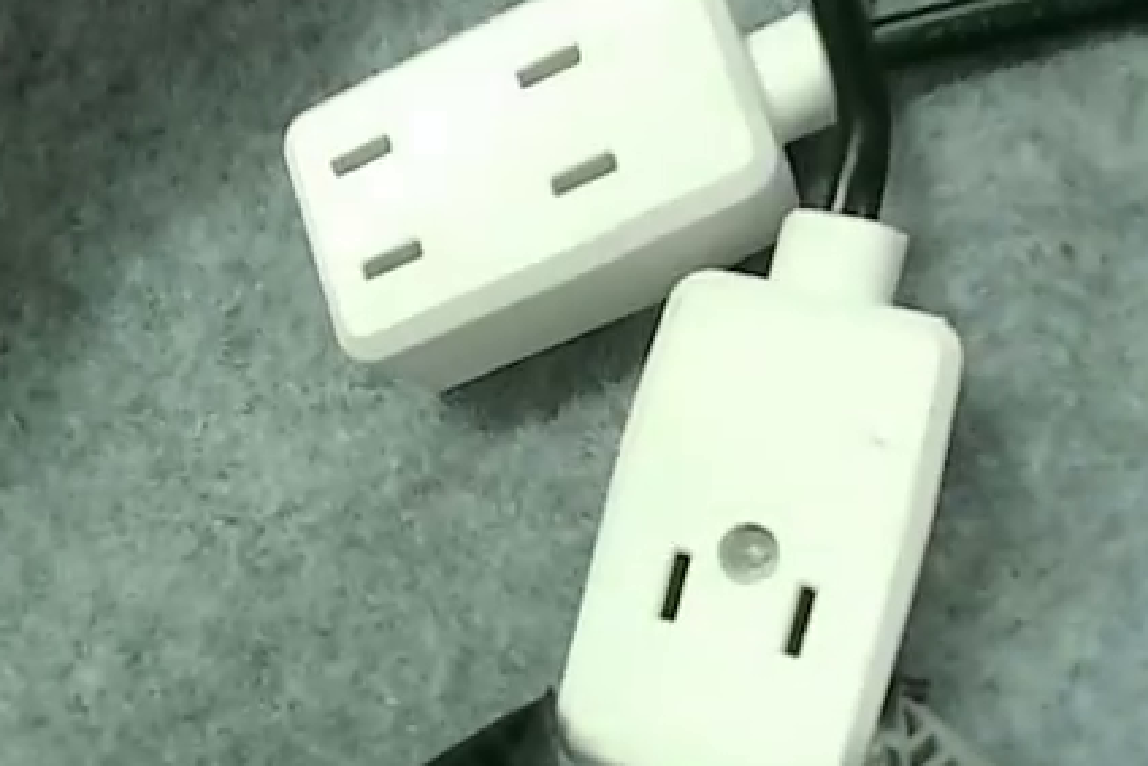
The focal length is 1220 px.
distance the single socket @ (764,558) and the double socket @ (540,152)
About 4.4 centimetres apart.
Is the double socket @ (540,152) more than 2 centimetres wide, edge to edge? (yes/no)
Yes.
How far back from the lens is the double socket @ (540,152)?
It's 11.6 centimetres away.
